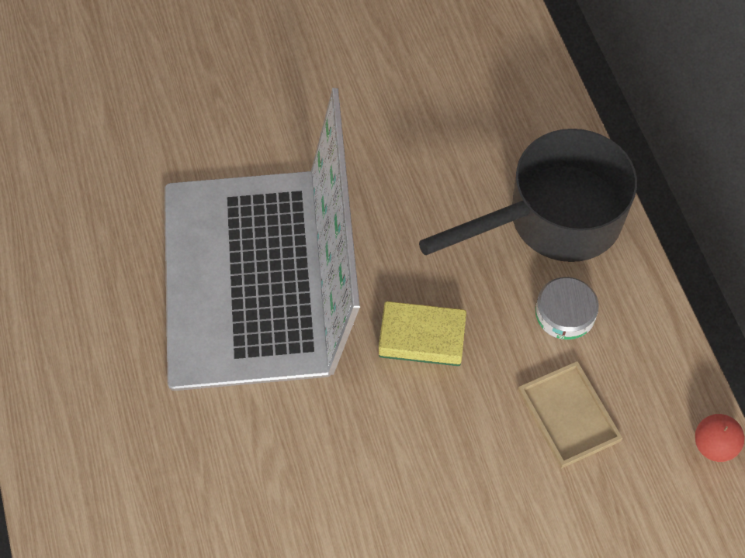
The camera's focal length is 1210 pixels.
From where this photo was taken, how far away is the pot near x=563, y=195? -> approximately 1.79 m
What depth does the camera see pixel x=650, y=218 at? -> approximately 2.55 m
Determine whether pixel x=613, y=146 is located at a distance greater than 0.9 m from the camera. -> yes
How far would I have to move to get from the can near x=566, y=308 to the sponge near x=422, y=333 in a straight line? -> approximately 0.20 m
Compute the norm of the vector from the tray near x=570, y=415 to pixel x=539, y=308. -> approximately 0.15 m
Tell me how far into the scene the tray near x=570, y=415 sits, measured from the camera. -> approximately 1.63 m
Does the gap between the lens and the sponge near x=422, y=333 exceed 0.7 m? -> yes
